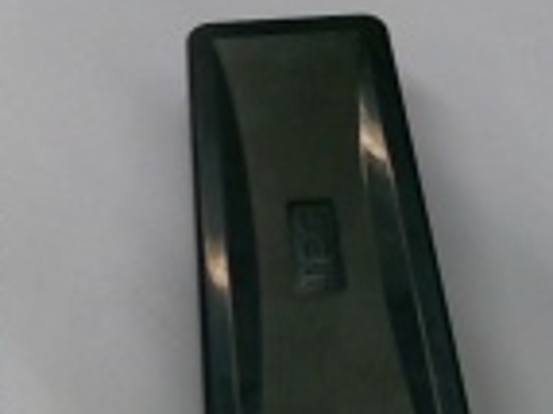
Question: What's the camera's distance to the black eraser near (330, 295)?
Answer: 0.171m from the camera.

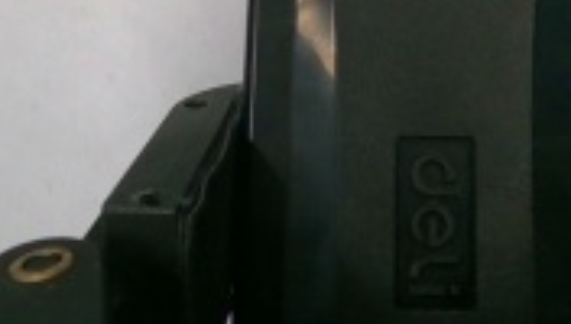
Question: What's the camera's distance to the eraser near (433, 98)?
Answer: 0.077m from the camera.

